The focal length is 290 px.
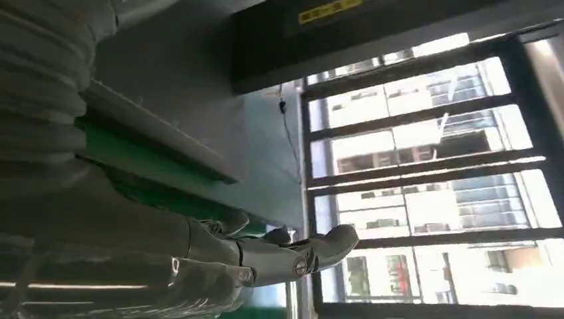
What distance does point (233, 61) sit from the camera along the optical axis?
437 millimetres

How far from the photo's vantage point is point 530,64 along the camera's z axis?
196.1 cm

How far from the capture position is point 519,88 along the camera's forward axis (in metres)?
1.96

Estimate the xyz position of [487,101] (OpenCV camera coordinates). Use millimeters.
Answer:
(1451, -428, 2020)

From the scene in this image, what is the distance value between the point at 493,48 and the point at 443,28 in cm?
233.7

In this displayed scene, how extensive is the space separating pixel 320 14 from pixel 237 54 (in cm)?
13.4

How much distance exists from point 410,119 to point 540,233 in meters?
1.07

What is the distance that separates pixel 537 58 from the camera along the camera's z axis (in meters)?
1.99

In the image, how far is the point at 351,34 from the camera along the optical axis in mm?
374

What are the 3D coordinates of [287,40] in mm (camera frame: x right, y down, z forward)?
(7, -174, 410)

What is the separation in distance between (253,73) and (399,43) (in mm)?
199

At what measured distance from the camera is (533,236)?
5.630ft

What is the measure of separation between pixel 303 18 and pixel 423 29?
16.3 cm

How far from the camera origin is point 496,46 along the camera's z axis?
209.9cm

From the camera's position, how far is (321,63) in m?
0.40

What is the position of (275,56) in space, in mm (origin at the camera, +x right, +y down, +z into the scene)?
(-10, -150, 410)

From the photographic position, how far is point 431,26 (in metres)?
0.34
